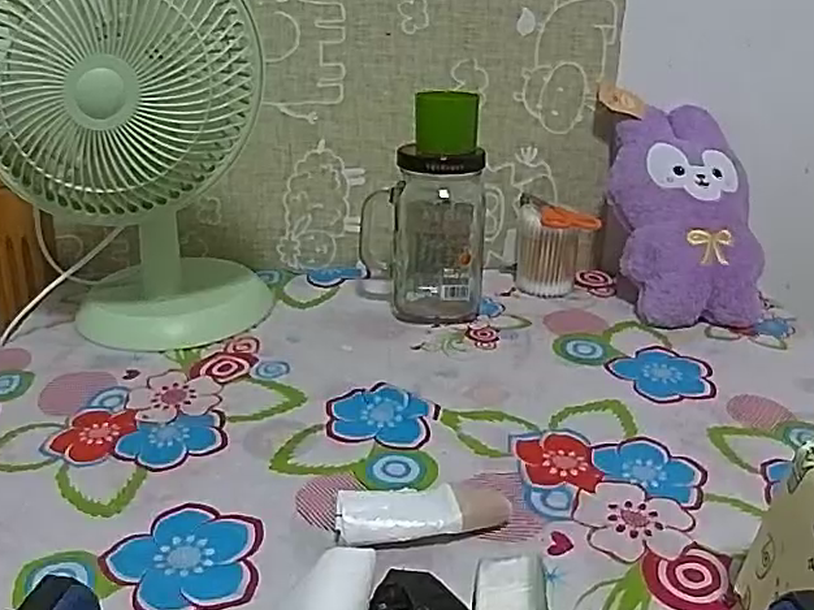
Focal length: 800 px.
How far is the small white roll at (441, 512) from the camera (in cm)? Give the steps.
Physical size ≈ 9.3 cm
Edges: (334, 522), (510, 506)
Apparent size = √((510 - 334)² + (522 - 506)²) = 177 px
Distance from the camera = focal length × physical size / apparent size = 800 × 9.3 / 177 = 42.0 cm
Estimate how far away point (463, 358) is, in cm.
61.4
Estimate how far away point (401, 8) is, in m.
0.698
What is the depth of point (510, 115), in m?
0.749
